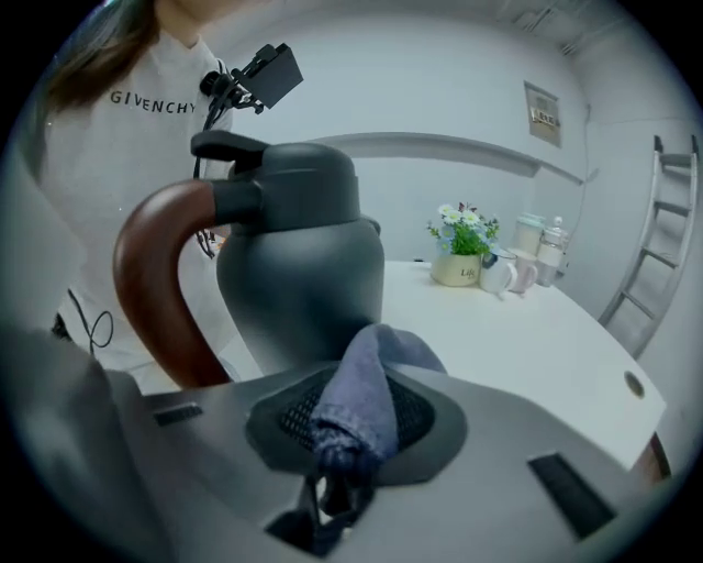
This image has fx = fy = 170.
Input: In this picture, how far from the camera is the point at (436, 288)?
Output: 14.5 in
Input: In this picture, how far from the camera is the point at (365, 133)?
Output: 40.7 in
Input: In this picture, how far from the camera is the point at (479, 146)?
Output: 37.5 in
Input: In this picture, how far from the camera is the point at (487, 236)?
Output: 11.5 in
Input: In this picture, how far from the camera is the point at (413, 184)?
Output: 48.9 in
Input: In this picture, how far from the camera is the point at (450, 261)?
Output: 13.8 in
